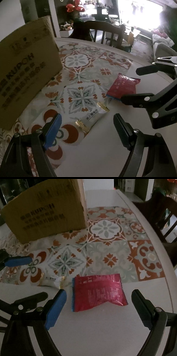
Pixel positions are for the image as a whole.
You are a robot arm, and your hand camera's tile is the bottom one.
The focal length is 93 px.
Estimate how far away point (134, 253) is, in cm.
18.3
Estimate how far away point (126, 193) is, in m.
2.390
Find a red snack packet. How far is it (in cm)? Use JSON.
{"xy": [98, 292], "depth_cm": 12.4}
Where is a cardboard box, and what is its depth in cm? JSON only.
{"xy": [48, 212], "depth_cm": 16.6}
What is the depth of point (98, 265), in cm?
17.3
